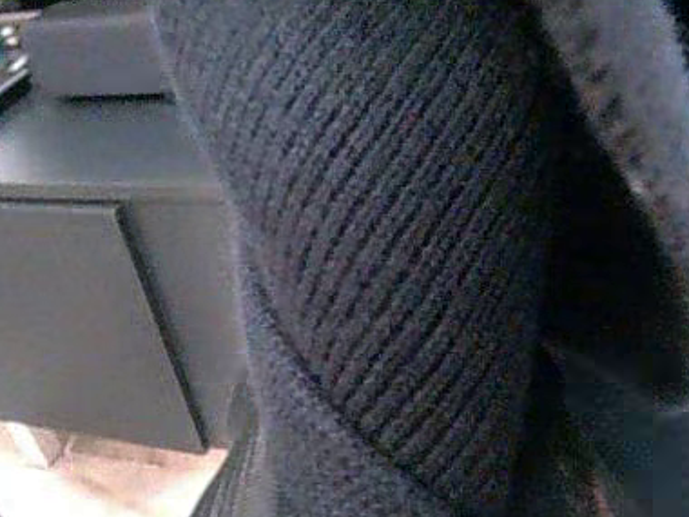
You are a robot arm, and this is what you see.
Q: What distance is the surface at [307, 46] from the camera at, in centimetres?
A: About 5.6cm.
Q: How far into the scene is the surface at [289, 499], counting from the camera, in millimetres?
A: The camera is 59mm from the surface at [289, 499].
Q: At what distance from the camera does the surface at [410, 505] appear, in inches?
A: About 2.2in.
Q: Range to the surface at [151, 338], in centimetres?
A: Close to 71.9cm.
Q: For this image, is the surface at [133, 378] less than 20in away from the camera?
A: No.
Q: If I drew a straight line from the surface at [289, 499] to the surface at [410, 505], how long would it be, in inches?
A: 0.4in
